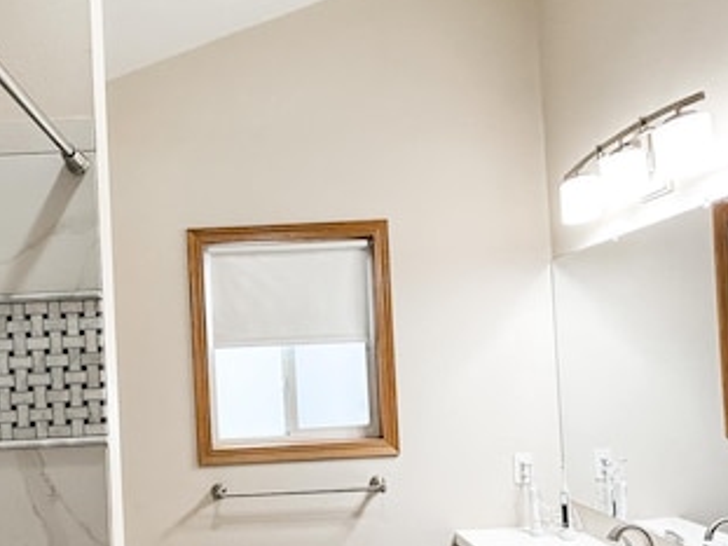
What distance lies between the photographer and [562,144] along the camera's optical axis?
2865 mm

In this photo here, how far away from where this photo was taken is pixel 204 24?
2722 millimetres

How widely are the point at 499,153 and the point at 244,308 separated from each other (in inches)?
45.1

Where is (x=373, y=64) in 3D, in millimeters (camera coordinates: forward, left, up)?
(2957, -15, 790)

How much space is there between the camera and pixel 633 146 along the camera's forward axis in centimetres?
231

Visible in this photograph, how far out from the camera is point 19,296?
1417mm

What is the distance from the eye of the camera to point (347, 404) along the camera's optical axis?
112 inches

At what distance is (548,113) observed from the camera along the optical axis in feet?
9.76

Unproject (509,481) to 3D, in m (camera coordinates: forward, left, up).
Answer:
(2.79, -0.54, -0.80)

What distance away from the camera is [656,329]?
2.26 meters

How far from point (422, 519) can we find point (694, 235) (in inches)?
53.1

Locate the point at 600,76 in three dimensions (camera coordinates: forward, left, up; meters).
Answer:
(2.59, -0.74, 0.62)

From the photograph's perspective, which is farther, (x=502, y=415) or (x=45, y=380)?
(x=502, y=415)

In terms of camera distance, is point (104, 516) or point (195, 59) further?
point (195, 59)

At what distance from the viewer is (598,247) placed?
8.54 ft

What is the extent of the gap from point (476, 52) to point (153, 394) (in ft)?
5.94

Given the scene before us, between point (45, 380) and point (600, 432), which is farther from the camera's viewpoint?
point (600, 432)

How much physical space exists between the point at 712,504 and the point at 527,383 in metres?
0.97

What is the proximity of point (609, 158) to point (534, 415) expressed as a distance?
3.27ft

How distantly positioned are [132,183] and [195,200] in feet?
0.82

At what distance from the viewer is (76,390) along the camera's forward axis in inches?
55.6
